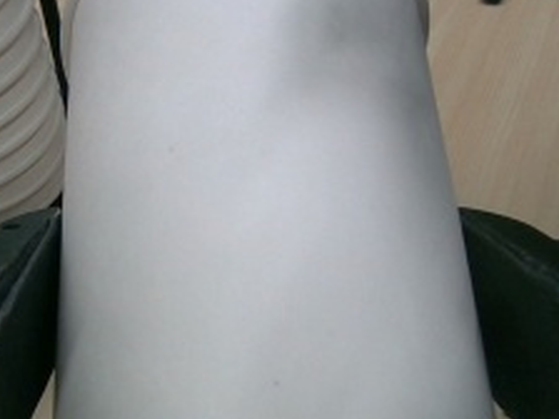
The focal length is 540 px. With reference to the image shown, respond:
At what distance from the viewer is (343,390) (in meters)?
0.066

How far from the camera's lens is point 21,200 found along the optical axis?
21.1 centimetres

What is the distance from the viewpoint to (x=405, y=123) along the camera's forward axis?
0.085 meters

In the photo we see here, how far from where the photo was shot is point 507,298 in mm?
83

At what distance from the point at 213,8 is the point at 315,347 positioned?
50mm

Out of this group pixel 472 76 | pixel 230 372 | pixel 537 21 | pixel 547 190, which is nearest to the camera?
pixel 230 372

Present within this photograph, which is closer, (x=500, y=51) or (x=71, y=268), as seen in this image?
(x=71, y=268)

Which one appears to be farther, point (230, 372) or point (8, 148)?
point (8, 148)

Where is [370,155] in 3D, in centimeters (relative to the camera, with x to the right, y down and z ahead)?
(1.2, -0.8, 7.8)

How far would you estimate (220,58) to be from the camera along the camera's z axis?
3.01 inches

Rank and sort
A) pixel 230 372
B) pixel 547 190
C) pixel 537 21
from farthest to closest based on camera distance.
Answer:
pixel 537 21
pixel 547 190
pixel 230 372

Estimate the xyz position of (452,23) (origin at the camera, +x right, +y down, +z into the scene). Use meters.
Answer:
(0.109, -0.119, 0.358)

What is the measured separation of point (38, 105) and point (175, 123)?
149 millimetres

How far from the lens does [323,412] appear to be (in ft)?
0.213

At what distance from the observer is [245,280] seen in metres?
0.068

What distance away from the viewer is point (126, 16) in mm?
84

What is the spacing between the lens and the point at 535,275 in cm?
7.8

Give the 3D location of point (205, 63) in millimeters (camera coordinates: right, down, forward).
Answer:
(-11, -21, 77)

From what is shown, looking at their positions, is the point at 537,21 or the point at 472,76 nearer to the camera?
the point at 472,76

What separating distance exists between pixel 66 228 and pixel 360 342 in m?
0.049

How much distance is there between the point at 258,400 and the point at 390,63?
0.179ft
